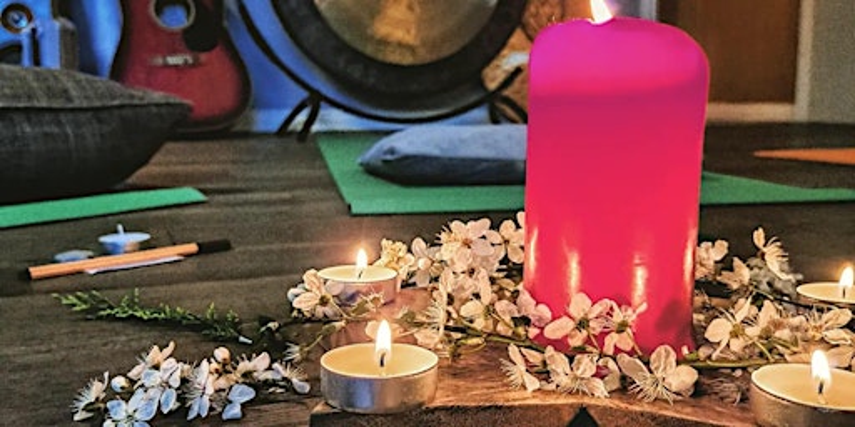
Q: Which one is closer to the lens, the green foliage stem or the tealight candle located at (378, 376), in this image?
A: The closer one is the tealight candle.
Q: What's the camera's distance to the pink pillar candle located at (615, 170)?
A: About 539 millimetres.
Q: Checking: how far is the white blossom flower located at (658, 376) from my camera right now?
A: It's about 522 millimetres away.
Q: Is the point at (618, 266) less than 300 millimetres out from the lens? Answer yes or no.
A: No
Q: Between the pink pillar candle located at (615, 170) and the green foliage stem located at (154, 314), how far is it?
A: Around 323 millimetres.
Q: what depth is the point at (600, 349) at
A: 539 millimetres or so.
